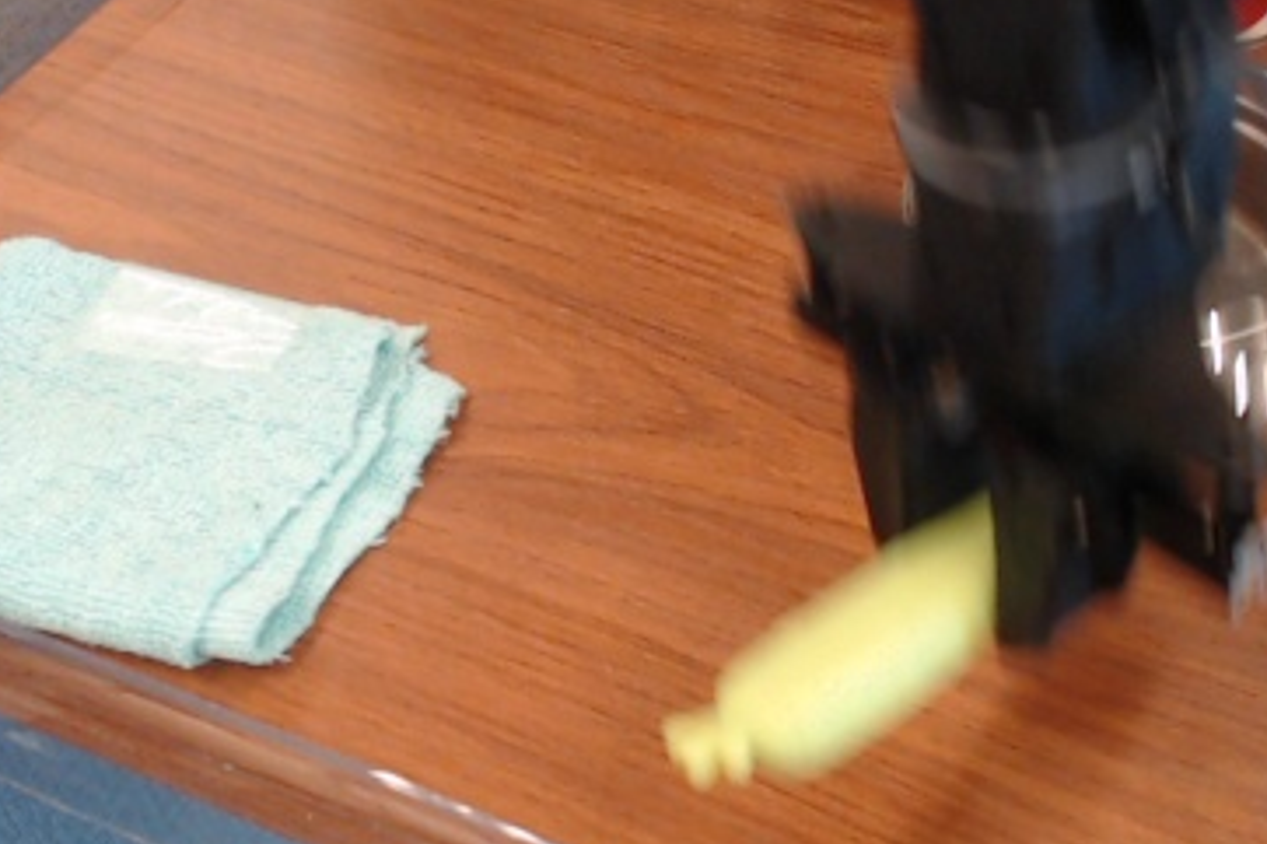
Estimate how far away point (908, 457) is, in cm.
36.9
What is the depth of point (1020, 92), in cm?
30.1
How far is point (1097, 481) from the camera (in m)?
0.342
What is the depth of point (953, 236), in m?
0.329
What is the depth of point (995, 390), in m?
0.340
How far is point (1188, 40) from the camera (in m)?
0.297
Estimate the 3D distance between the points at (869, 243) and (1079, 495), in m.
0.059
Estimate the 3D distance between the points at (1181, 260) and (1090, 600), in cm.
6.9
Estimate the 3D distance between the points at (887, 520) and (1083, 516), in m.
0.055
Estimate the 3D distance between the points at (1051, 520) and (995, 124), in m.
0.071
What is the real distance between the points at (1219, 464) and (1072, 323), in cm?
3.1
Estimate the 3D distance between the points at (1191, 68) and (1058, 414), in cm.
6.0
